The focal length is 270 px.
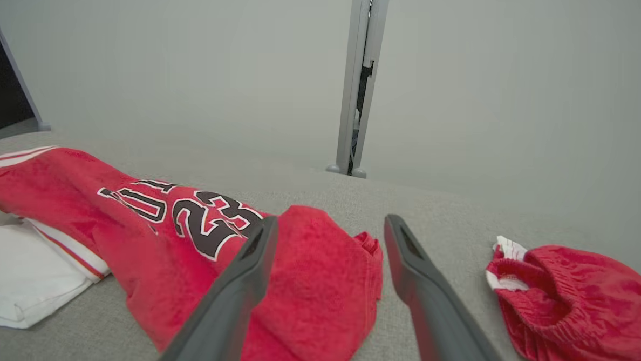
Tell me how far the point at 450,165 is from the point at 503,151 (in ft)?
0.352

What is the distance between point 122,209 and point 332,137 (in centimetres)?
47.8

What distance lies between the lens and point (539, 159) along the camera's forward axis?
20.97 inches

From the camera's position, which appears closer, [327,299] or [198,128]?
[327,299]

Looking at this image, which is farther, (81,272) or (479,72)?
(479,72)

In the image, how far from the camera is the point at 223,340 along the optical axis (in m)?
0.061

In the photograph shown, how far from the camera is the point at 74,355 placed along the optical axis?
17.4 cm

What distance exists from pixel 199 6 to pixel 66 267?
0.526 m

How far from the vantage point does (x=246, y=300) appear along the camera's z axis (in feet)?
0.246

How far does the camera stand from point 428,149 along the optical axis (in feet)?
1.937

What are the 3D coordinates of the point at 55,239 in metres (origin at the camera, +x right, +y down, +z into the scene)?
(-0.227, 0.050, 0.223)

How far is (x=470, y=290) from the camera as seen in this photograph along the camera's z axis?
0.243 meters

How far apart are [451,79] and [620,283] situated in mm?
414

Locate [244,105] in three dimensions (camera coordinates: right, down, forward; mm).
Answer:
(-183, -180, 636)

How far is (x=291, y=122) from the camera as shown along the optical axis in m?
0.639

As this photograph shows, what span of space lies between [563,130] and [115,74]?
1.020m

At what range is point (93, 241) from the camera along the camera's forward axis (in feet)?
0.723

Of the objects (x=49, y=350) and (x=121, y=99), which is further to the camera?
(x=121, y=99)

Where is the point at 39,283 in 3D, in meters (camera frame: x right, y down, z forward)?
(-0.239, 0.087, 0.218)

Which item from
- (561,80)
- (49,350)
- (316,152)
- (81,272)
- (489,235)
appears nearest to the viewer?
(49,350)

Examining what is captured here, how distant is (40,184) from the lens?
0.240 metres

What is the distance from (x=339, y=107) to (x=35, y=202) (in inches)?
19.97

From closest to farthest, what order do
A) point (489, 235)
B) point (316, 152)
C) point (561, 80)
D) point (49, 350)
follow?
1. point (49, 350)
2. point (489, 235)
3. point (561, 80)
4. point (316, 152)
